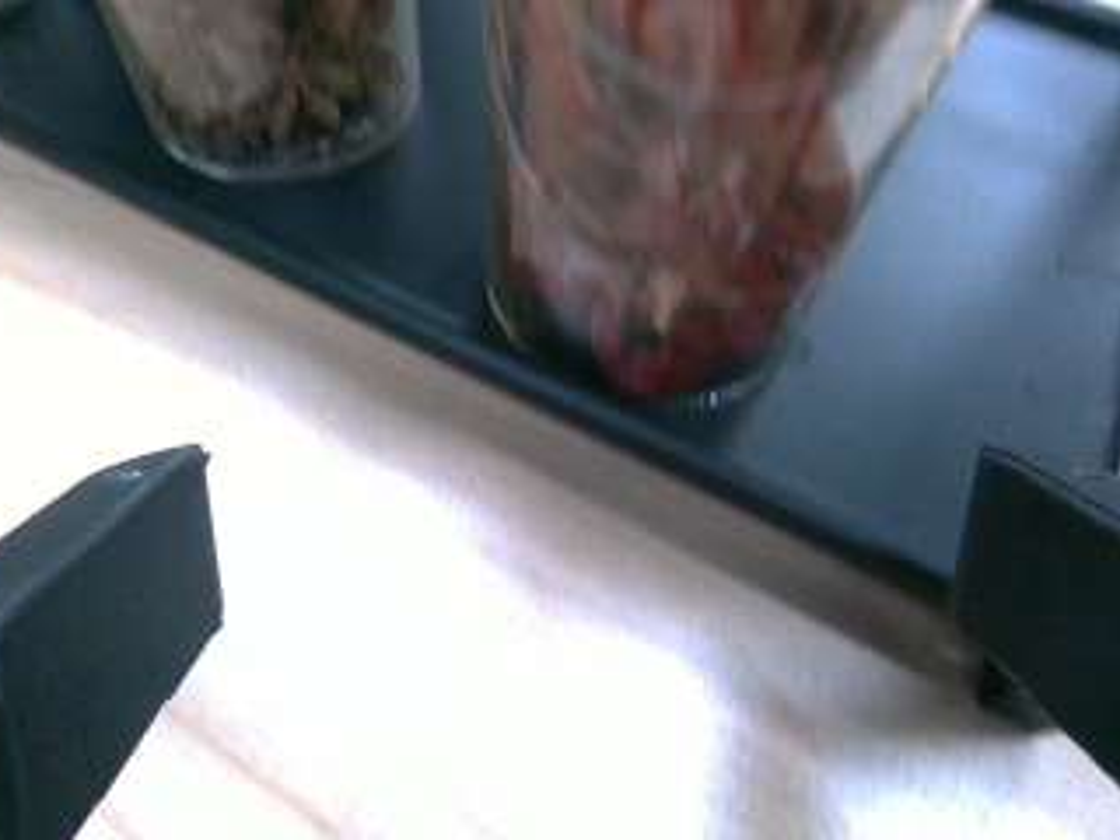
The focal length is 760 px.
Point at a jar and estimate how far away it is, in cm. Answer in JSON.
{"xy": [278, 78], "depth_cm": 15.3}
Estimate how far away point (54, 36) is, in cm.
19.7
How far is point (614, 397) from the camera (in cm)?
13.6
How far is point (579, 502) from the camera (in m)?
0.141
